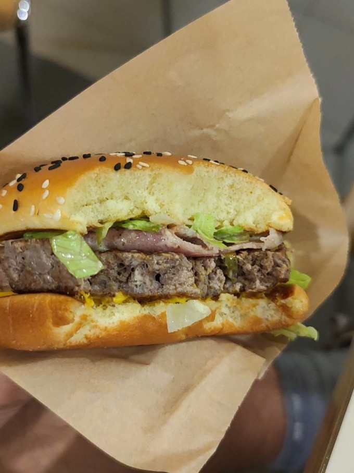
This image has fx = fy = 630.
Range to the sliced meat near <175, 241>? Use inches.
8.5 inches
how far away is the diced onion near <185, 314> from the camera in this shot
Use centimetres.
21.5 centimetres
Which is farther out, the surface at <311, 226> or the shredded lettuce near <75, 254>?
the surface at <311, 226>
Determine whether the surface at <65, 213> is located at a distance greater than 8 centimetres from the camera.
yes
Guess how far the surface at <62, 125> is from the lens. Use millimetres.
221 millimetres
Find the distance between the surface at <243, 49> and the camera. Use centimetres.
22.2 centimetres
